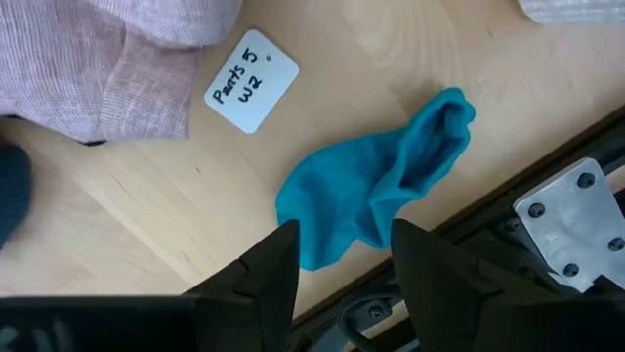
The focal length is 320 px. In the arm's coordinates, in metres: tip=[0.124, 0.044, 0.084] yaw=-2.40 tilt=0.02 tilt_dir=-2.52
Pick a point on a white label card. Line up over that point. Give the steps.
White label card: at (257, 74)
Going straight down, the gripper lands at: (330, 161)
Gap right in the image ≈ -0.041 m
Gap up in the image ≈ 0.047 m
Image right, in the arm's axes = (cos(yaw), sin(yaw)) = (cos(-2.40), sin(-2.40)) = (-0.737, -0.675)
Image up, in the arm's axes = (-sin(yaw), cos(yaw)) = (0.675, -0.737)
Move = gap right × image right + gap up × image up = -0.041 × (-0.737, -0.675) + 0.047 × (0.675, -0.737) = (0.062, -0.007) m
New position = tip + move = (0.124, 0.044) + (0.062, -0.007) = (0.186, 0.037) m
Distance to move = √(0.062² + (-0.007)²) = 0.062 m
Lined up before the move (within 0.02 m)? 0.062 ≥ 0.02, so no
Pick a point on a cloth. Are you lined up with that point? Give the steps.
Cloth: at (348, 189)
Going straight down, the gripper lands at: (330, 161)
Gap right in the image ≈ 0.011 m
Gap up in the image ≈ -0.016 m
Image right, in the arm's axes = (cos(yaw), sin(yaw)) = (cos(-2.40), sin(-2.40)) = (-0.737, -0.675)
Image up, in the arm's axes = (-sin(yaw), cos(yaw)) = (0.675, -0.737)
Move = gap right × image right + gap up × image up = 0.011 × (-0.737, -0.675) + (-0.016) × (0.675, -0.737) = (-0.019, 0.004) m
New position = tip + move = (0.124, 0.044) + (-0.019, 0.004) = (0.105, 0.048) m
Distance to move = √((-0.019)² + 0.004²) = 0.019 m
Lined up (within 0.02 m)? 0.019 < 0.02, so yes
